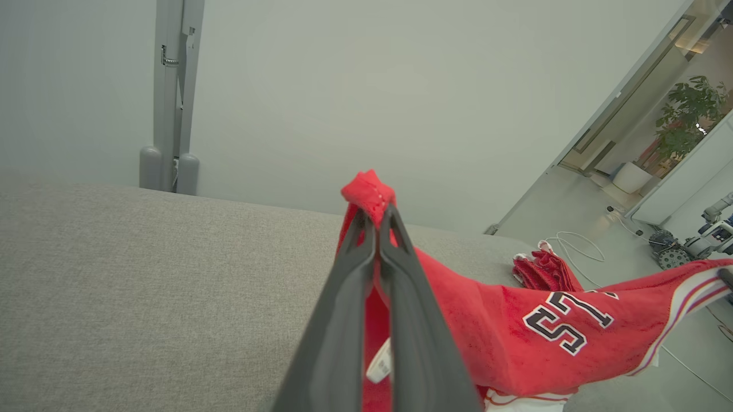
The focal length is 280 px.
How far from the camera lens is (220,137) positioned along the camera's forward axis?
1.851ft

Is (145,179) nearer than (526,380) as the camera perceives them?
No

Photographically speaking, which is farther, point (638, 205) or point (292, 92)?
point (638, 205)

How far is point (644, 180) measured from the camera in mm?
3373

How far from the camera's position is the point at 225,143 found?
1.889 feet

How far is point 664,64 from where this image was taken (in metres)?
2.763

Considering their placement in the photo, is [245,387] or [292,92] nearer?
[245,387]

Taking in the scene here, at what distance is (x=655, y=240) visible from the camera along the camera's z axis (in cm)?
218.9

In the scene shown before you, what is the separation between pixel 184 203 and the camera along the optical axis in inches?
13.12

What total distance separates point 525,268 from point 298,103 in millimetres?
511

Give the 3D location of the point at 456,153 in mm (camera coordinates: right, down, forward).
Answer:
(231, -113, 709)

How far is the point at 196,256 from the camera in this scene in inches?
10.90

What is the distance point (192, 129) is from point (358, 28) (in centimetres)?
36.8

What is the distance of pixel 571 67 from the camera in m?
0.617

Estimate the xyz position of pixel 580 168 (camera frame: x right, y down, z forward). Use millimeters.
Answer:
(2683, -367, 3437)

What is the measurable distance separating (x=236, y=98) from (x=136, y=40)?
16.5 cm

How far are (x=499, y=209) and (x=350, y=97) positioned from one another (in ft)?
1.953
